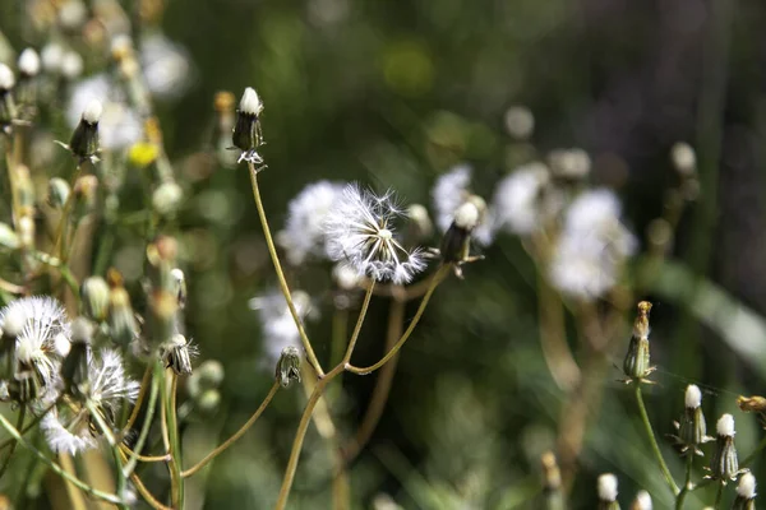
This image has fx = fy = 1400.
**How far is the wildflower seed pod at (638, 347) from where the picture was taken? Roughly is fine. Don't use digits.**
two hundred eighty-three millimetres

**How far does the thin plant stalk at (278, 272) sit from the wildflower seed pod at (638, 347)? Roughly is fine. Don't use digits.**
seventy-five millimetres

**Can you tell how far the dandelion seed head at (369, 236) is from the camera? Roughly is fine. Don't use digits.**
two hundred eighty-seven millimetres

**Estimate the camera's range to the thin plant stalk at (278, 272). Roughly is fine. Don't use digits.**
two hundred seventy millimetres

**Is it the case that the spot at (762, 349) is closer to the camera than the spot at (342, 283)? (yes/no)**
no

**Which is nearer to the camera, would you say: the spot at (221, 430) or the spot at (298, 245)?**
the spot at (298, 245)

**How much distance lies between the dandelion seed head at (369, 236) and the spot at (342, 283), point to point? Roughly is fine. Don't use digits.**
sixty millimetres

**Q: distance between the spot at (298, 245) and the spot at (221, 430)? Roughly is fine. Don't use digits.**
ninety-two millimetres

